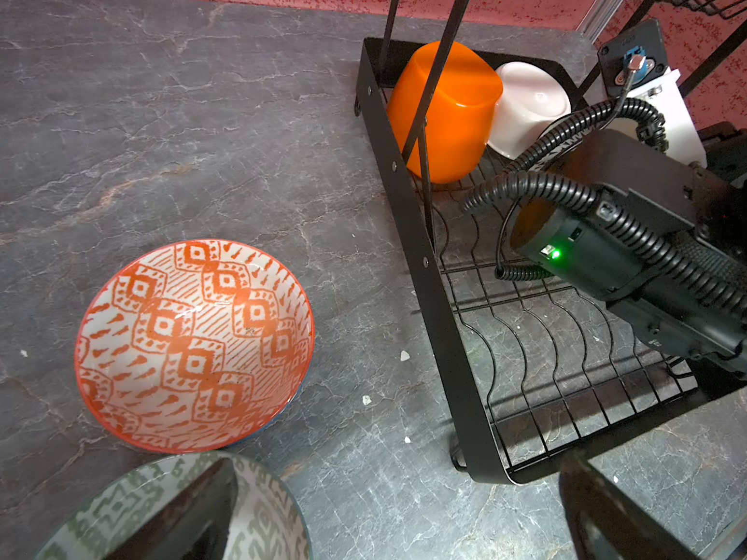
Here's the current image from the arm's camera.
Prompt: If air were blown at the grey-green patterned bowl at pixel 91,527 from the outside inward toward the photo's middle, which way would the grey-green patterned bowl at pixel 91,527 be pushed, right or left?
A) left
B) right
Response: B

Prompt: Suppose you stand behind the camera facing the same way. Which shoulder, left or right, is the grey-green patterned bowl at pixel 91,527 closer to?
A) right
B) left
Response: B

